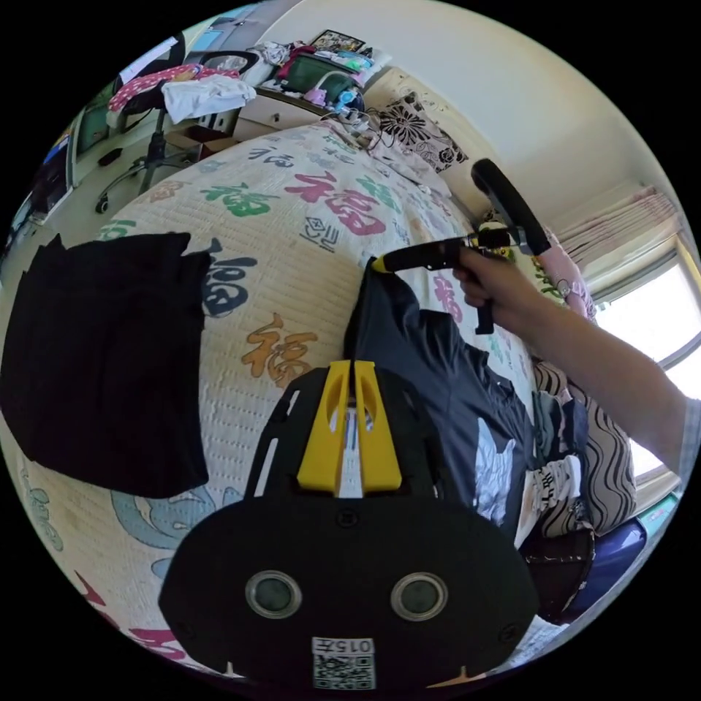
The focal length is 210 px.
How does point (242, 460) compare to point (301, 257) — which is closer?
point (242, 460)

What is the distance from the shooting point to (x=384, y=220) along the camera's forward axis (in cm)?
42.2

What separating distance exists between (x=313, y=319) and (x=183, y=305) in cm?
13.6

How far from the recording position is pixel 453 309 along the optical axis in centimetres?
44.2

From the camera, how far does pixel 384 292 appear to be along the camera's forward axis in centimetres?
29.4

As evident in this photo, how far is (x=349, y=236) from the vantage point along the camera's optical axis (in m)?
0.322

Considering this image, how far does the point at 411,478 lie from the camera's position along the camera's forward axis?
5.9 cm

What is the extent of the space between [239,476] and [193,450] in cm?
4.4

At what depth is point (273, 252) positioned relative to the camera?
9.07 inches

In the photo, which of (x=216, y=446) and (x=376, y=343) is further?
(x=376, y=343)

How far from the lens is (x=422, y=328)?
0.311m

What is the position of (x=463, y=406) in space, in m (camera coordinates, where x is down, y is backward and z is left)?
(0.099, -0.331, -0.204)

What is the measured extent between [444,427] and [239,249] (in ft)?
1.226

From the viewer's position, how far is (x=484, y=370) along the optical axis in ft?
1.386

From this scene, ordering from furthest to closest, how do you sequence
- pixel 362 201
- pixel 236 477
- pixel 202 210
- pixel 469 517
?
pixel 362 201
pixel 202 210
pixel 236 477
pixel 469 517

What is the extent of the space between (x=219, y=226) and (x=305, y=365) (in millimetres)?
207

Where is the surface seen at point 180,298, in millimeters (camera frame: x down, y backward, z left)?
(-49, -146, 155)

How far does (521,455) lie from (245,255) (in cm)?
80.6

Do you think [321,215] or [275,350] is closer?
[275,350]

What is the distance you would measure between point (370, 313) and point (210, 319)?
0.188 metres

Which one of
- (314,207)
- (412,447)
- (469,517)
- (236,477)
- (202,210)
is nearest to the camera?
(469,517)

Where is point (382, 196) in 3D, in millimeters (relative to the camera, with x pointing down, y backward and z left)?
(-444, -492, -91)

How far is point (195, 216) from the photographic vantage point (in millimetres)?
184
